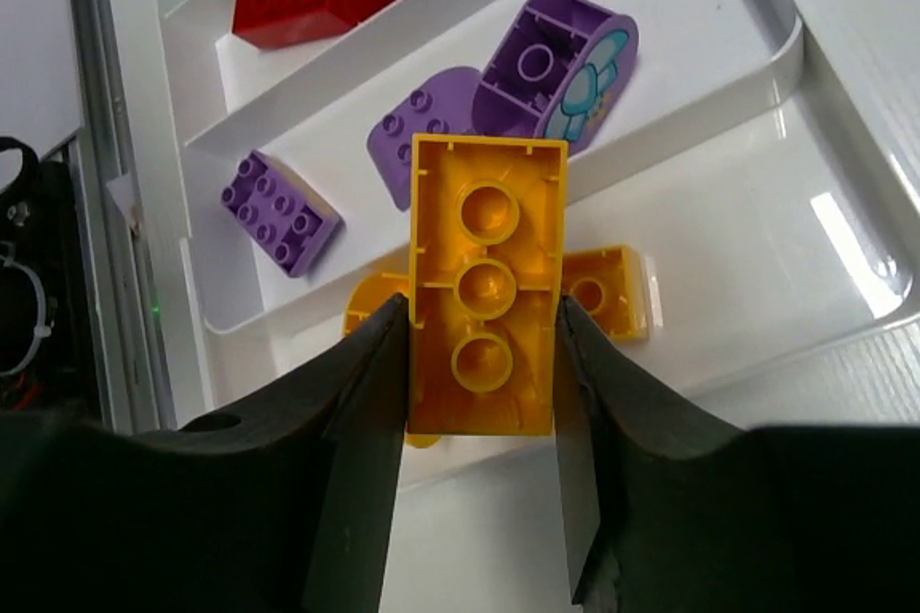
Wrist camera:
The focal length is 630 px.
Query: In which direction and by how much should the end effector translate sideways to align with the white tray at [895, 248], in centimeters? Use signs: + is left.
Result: -12.7
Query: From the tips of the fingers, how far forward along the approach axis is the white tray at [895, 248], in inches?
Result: 1.6
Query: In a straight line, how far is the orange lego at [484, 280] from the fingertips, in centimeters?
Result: 1.7
